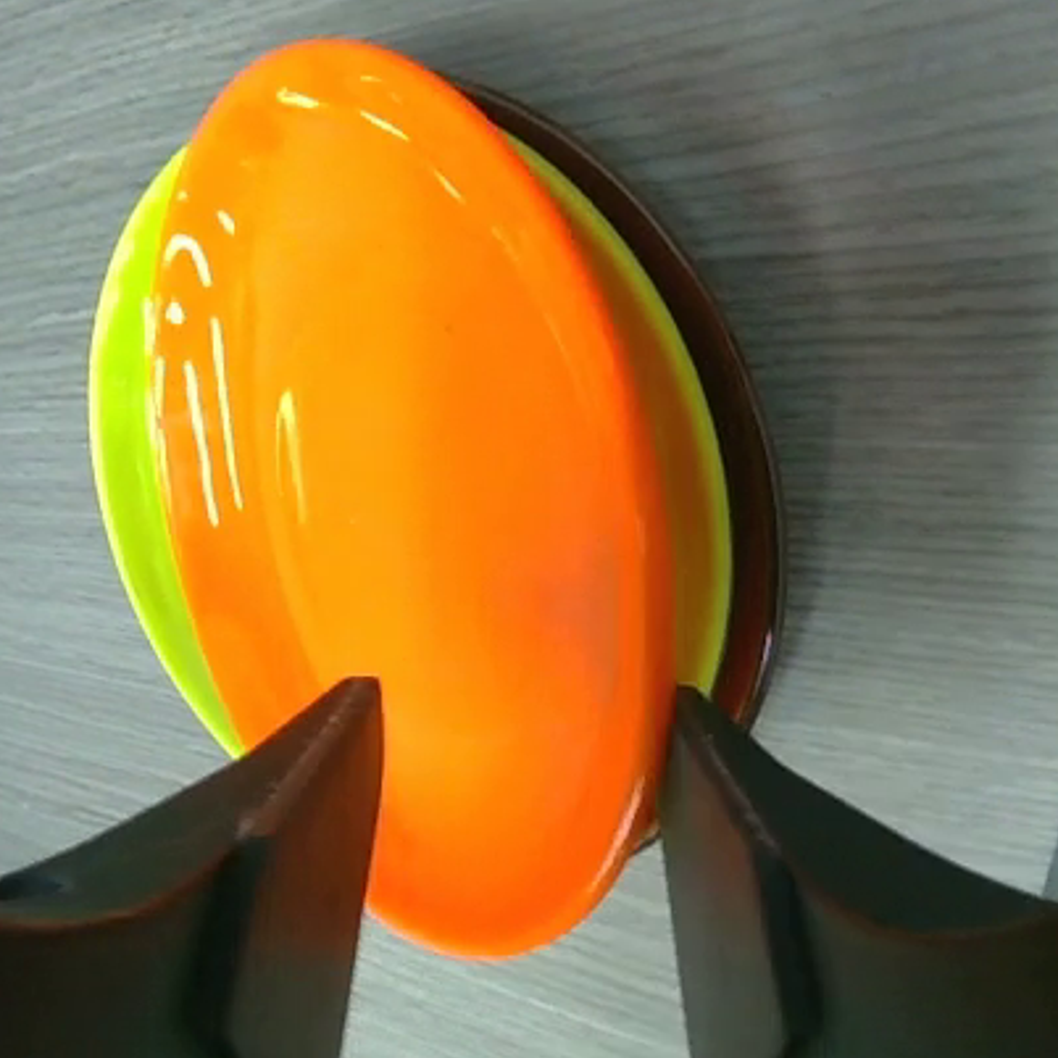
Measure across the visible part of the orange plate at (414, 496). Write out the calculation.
Actual span ≈ 14.0 cm
Edge pixels: (312, 44), (514, 951)
Apparent span = sqrt((514 - 312)^2 + (951 - 44)^2) = 929 px
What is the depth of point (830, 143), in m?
0.155
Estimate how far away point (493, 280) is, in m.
0.159
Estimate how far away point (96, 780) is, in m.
0.321
